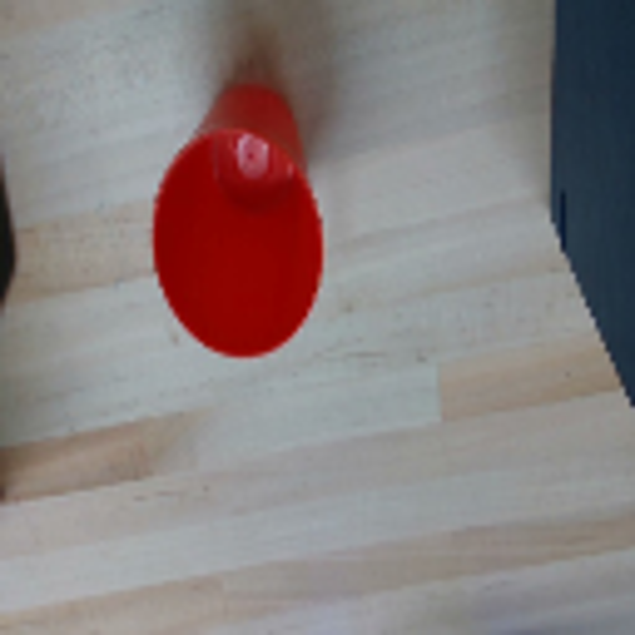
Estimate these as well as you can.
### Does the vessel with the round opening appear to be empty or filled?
Empty

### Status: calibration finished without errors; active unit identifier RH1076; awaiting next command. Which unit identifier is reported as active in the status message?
RH1076

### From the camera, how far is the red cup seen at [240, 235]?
About 304 millimeters.

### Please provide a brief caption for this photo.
Red cup on a pale wooden surface

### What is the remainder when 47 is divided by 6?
The remainder when 47 is divided by 6 is 5.

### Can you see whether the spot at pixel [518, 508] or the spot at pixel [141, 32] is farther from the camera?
Farther: the spot at pixel [518, 508]

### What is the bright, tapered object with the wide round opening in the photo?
A red cup

